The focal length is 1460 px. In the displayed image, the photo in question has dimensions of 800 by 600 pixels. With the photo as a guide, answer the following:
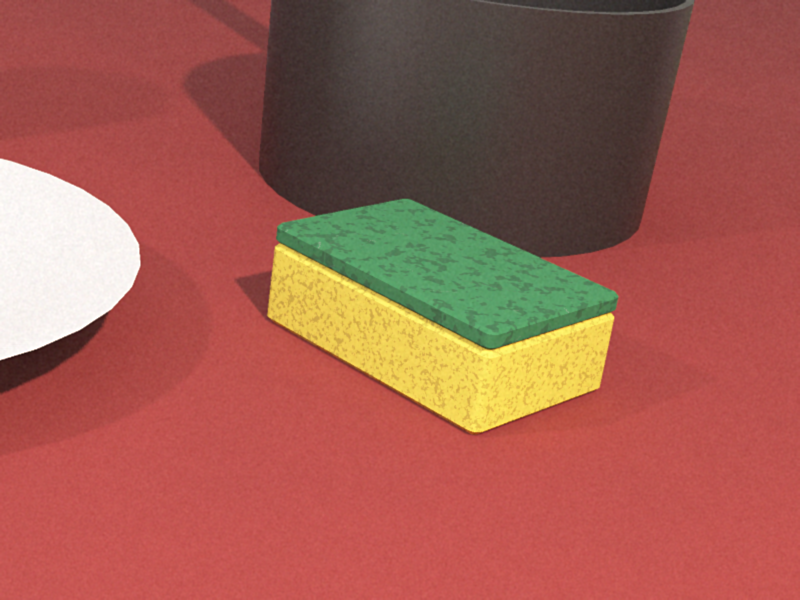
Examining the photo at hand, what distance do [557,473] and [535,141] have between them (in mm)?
171

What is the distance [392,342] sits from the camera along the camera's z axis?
429 mm

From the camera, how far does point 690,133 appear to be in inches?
30.09

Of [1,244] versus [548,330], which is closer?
[548,330]

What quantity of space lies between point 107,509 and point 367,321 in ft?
0.364

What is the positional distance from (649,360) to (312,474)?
0.147 m

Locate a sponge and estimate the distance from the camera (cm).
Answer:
[441, 311], 41.3 cm

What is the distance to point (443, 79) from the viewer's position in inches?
20.66

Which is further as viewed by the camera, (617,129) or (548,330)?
(617,129)

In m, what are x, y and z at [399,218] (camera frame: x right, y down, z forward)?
(0.000, -0.027, 0.477)

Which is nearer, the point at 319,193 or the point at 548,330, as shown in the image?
the point at 548,330

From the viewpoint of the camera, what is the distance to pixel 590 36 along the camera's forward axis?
525 millimetres

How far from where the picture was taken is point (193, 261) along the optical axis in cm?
50.7

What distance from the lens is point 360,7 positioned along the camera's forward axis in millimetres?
528

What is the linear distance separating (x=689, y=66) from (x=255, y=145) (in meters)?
0.379

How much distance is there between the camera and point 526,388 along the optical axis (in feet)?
1.386

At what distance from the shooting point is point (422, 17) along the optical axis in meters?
0.518

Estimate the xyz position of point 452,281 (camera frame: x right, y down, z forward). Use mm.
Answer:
(16, -5, 432)
